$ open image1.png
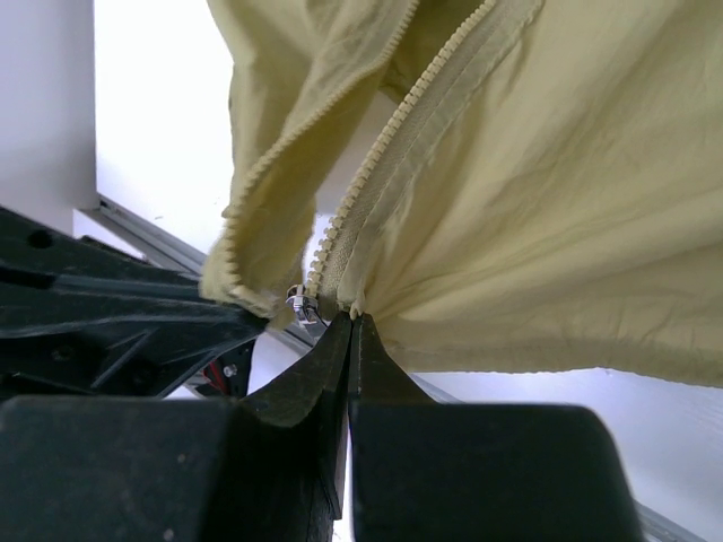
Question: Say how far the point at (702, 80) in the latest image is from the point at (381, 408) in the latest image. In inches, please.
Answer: 7.6 inches

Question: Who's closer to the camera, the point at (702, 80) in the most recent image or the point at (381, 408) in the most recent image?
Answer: the point at (381, 408) in the most recent image

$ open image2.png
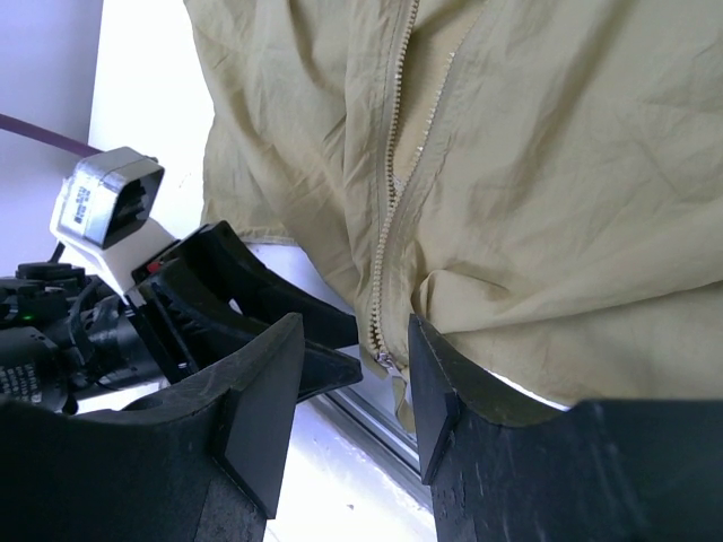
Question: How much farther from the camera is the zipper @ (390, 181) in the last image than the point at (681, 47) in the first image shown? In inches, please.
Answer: 5.2 inches

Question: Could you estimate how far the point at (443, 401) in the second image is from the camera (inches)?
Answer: 3.1 inches

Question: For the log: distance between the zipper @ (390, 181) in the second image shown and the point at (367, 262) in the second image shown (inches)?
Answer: 2.2 inches

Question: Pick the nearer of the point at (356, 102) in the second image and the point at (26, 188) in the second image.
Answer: the point at (356, 102) in the second image

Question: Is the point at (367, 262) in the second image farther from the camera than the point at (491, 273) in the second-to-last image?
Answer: yep

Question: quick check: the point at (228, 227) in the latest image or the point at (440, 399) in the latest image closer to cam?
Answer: the point at (440, 399) in the latest image

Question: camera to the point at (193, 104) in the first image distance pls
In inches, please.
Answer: 16.4 inches

